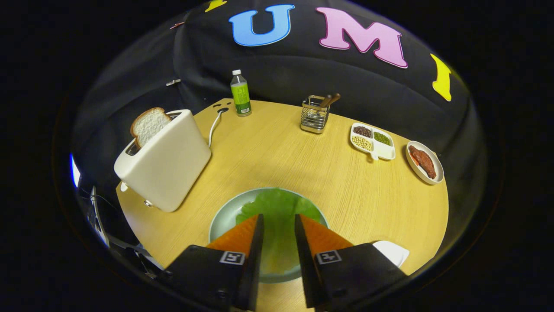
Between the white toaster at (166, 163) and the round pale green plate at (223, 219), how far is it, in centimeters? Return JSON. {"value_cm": 16.2}
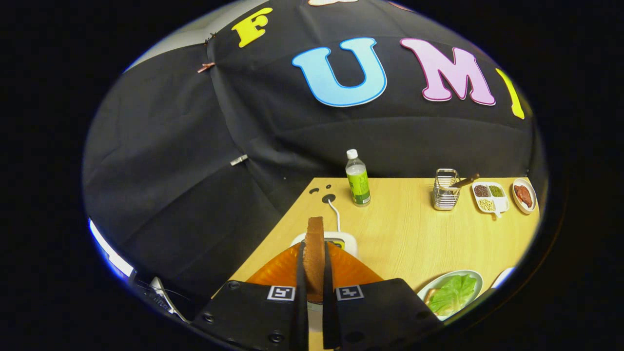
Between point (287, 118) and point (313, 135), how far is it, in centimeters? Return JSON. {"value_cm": 14.9}
